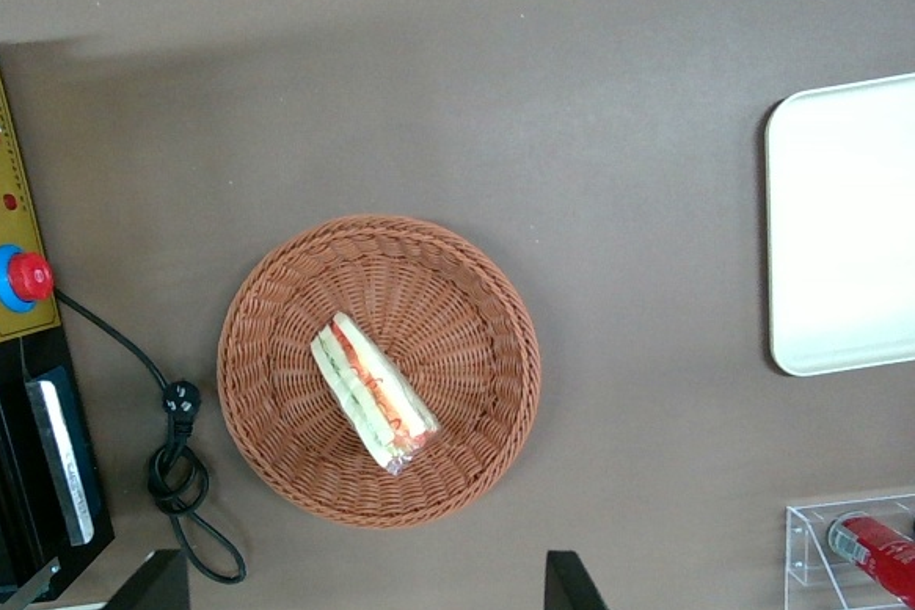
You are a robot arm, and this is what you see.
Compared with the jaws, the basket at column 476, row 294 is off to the right.
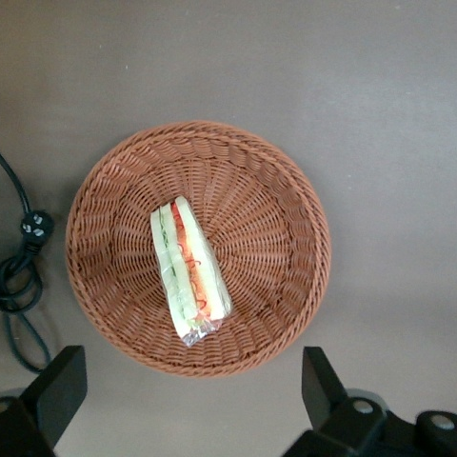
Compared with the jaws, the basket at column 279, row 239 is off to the right.
